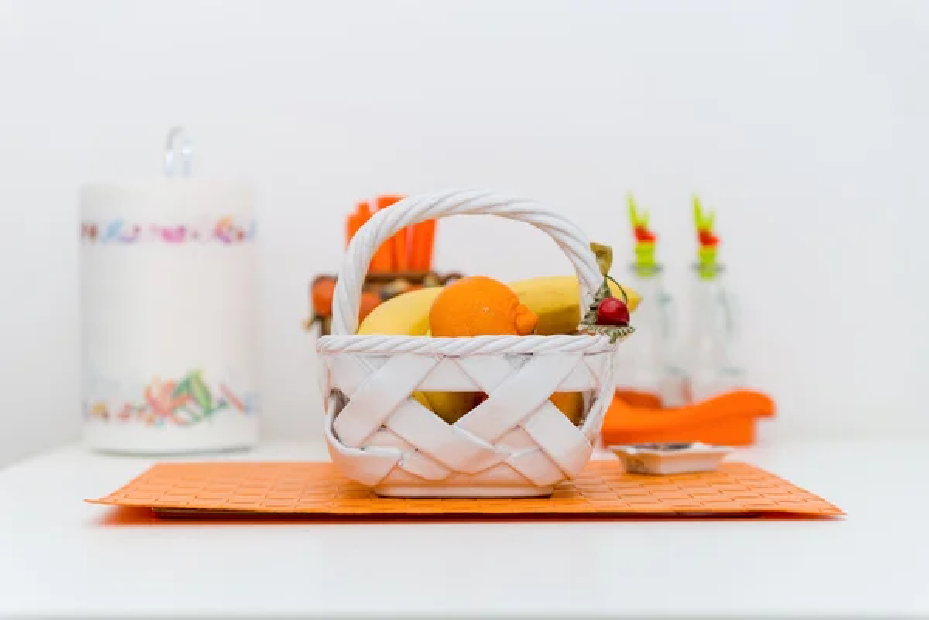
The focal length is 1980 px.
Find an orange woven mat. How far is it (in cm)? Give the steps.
Position in the image: (367, 504)
Opposite edges: (101, 498), (838, 510)
Size in pixels = √((838 − 101)² + (510 − 498)²) = 737 px
Actual size ≈ 45.0 cm
Depth = focal length × actual size / size in pixels = 1980 × 45.0 / 737 = 120.9 cm
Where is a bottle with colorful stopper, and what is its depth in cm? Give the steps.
Position in the image: (651, 327)
Opposite edges: (630, 196), (655, 403)
Size in pixels = √((655 − 630)² + (403 − 196)²) = 209 px
Actual size ≈ 16.6 cm
Depth = focal length × actual size / size in pixels = 1980 × 16.6 / 209 = 157.3 cm
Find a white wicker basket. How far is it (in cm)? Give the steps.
Position in the image: (460, 365)
Opposite edges: (324, 386), (612, 371)
Size in pixels = √((612 − 324)² + (386 − 371)²) = 288 px
Actual size ≈ 16.6 cm
Depth = focal length × actual size / size in pixels = 1980 × 16.6 / 288 = 114.1 cm
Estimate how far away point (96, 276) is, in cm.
151.7
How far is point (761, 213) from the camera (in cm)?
169.5
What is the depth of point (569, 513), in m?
1.15
